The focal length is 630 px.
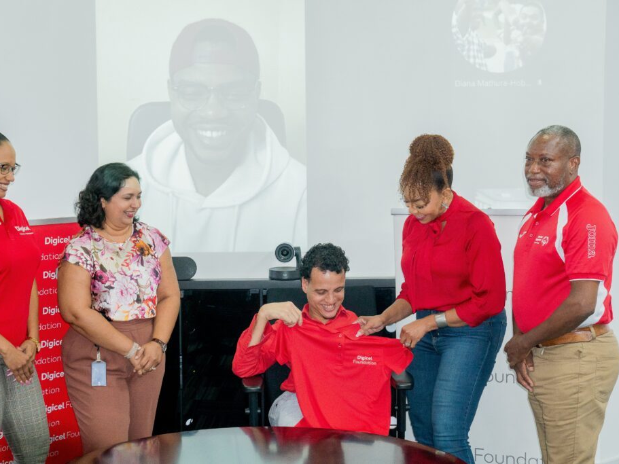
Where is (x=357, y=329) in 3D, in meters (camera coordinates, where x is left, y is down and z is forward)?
(-0.19, 0.38, 2.48)

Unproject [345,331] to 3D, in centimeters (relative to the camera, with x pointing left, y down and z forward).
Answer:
(-14, 39, 244)

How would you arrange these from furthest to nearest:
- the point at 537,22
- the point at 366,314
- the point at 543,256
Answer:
the point at 537,22
the point at 366,314
the point at 543,256

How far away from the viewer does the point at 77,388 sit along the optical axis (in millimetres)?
2392

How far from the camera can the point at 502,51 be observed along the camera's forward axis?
348cm

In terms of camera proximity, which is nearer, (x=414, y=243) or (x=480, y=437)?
(x=414, y=243)

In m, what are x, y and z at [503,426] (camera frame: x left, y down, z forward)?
(-0.94, 0.94, 3.07)

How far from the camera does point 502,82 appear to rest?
348cm

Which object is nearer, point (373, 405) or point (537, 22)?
point (373, 405)

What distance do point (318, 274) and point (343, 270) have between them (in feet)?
0.33

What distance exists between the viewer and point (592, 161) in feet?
11.3

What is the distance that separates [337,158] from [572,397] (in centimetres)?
186

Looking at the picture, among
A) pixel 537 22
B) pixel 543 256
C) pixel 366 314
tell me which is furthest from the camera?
pixel 537 22

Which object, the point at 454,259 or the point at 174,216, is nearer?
the point at 454,259

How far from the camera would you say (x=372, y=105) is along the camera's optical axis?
3.55 m

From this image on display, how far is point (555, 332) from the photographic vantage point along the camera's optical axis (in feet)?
7.06

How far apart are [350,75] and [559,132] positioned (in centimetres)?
153

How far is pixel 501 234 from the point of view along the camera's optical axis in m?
2.99

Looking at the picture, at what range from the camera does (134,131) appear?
3.62 meters

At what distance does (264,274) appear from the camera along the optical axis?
3.65 meters

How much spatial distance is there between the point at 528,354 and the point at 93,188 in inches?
69.0

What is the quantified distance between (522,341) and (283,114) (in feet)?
6.35

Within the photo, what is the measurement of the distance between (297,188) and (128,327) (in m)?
1.48
